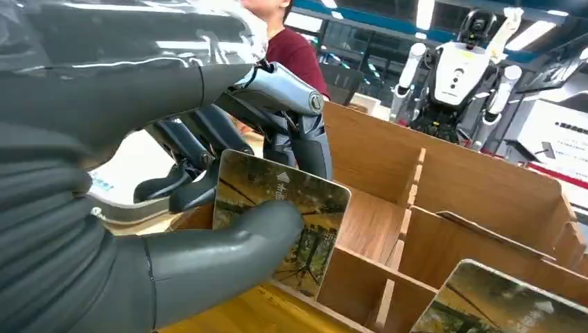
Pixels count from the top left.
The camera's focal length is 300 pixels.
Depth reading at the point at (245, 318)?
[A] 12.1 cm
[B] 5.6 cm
[A]

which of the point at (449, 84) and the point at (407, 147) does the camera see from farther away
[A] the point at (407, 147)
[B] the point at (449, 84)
[B]

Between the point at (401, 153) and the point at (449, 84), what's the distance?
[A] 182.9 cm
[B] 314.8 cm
[A]

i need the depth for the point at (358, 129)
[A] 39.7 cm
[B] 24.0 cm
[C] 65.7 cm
[B]

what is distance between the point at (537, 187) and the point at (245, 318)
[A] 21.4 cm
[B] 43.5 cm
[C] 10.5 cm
[A]

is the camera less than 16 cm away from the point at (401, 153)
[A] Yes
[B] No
[B]

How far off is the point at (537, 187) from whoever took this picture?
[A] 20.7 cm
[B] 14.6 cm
[A]

